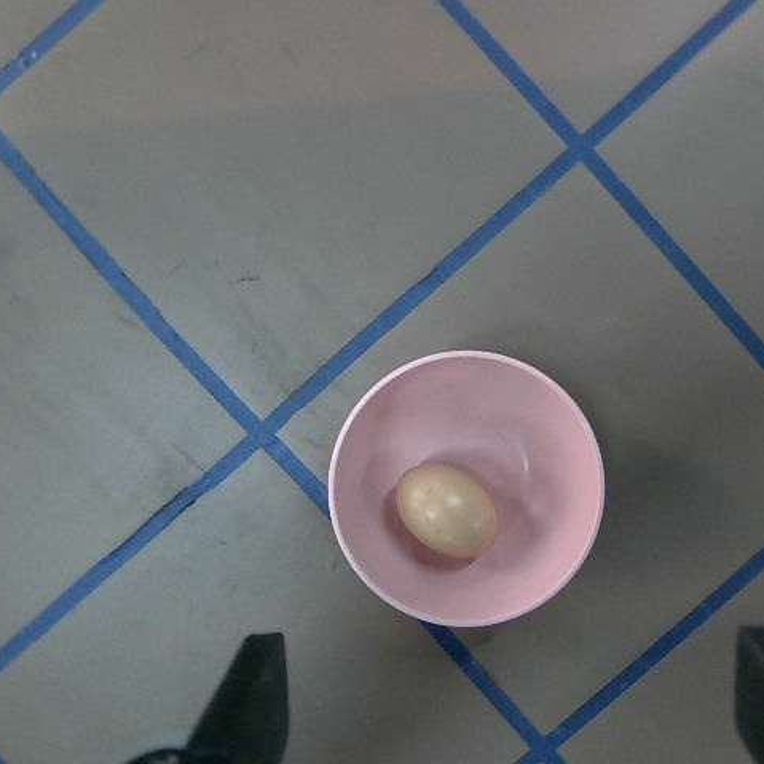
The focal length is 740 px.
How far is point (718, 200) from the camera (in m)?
0.39
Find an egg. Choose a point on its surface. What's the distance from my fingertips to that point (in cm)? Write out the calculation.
Where the fingertips would meet: at (504, 648), depth: about 16.0 cm
Egg: at (445, 508), depth: about 36.3 cm
Ahead = object depth - fingertip depth = 36.3 - 16.0 = 20.3 cm
Right of the fingertips: about -1.4 cm
Down from the fingertips: about 0.5 cm
Straight-line distance = sqrt(ahead^2 + right^2 + down^2) = sqrt(20.3^2 + (-1.4)^2 + 0.5^2) = 20.4 cm
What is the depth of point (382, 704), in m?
0.40
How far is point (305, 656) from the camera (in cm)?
40.0
